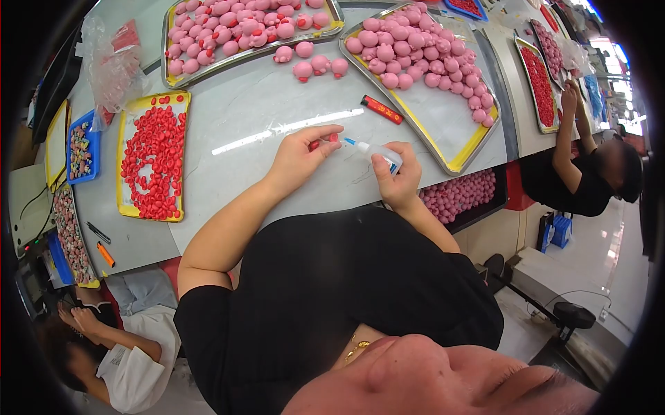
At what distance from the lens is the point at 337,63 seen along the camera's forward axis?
0.293 metres

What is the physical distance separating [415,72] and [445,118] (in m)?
0.112

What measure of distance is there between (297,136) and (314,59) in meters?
0.150

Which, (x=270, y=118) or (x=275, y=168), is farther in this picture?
(x=270, y=118)

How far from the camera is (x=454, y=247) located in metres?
0.376

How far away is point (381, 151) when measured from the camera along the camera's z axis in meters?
0.279

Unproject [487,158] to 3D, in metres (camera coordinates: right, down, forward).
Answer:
(0.370, -0.118, 0.405)

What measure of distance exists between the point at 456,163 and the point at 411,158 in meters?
0.187

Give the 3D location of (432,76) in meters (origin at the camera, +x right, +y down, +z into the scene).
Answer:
(0.189, -0.250, 0.316)

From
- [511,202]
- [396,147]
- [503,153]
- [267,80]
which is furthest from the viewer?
[511,202]

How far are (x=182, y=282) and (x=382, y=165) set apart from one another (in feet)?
1.150

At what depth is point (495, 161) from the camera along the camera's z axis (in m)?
0.408

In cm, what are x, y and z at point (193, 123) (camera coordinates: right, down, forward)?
(-25.2, -15.1, 29.8)

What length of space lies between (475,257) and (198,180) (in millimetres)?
2035

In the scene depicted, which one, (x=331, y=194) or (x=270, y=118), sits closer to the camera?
(x=270, y=118)

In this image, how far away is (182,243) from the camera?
345mm

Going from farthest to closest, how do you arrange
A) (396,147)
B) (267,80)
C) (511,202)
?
(511,202) > (267,80) > (396,147)

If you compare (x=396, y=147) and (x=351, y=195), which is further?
(x=351, y=195)

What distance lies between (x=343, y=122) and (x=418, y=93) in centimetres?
16.3

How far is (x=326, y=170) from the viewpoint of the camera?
356mm

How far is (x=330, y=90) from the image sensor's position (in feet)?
1.070

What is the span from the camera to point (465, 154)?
37.6cm

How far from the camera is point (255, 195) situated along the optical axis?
0.290 meters
